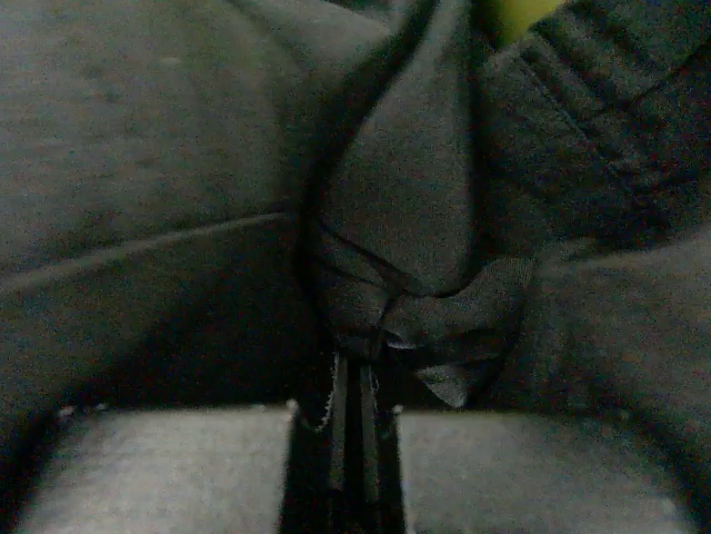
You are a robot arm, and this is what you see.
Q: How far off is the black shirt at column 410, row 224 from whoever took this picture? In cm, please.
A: Approximately 12.3 centimeters.
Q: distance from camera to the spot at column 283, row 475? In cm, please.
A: Approximately 3.2 centimeters.
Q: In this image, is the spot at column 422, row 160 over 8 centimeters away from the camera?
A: Yes.
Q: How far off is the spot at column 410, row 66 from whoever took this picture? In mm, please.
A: Approximately 116 millimeters.
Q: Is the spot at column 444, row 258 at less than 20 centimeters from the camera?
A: Yes.
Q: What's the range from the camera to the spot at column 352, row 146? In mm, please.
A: Approximately 119 millimeters.
